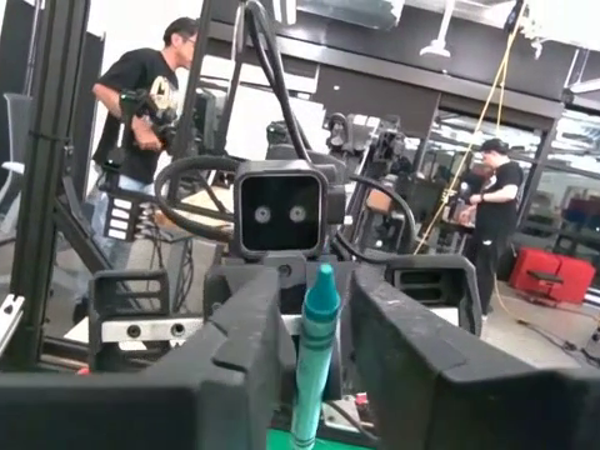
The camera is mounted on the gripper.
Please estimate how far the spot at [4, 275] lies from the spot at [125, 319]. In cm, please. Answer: Just about 281.6 cm.
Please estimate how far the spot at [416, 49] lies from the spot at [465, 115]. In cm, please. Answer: Just about 87.8 cm.
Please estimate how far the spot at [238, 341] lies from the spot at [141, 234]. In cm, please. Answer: Just about 171.7 cm.
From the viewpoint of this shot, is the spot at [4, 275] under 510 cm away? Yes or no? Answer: Yes.
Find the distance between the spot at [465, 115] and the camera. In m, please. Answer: Looks like 4.434 m.
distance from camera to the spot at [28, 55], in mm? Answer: About 2771 mm.
